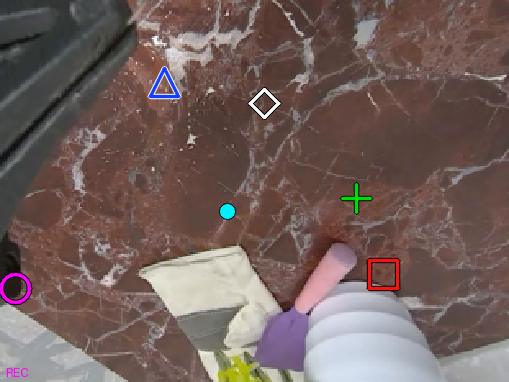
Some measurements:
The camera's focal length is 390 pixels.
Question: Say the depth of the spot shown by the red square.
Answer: 0.464 m

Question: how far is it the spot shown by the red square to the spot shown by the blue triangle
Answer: 0.296 m

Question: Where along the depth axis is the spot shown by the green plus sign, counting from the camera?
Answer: 0.402 m

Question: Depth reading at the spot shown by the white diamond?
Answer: 0.339 m

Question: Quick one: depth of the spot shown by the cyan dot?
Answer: 0.413 m

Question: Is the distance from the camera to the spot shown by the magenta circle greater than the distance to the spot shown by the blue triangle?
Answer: no

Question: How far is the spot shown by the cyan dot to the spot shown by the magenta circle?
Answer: 0.299 m

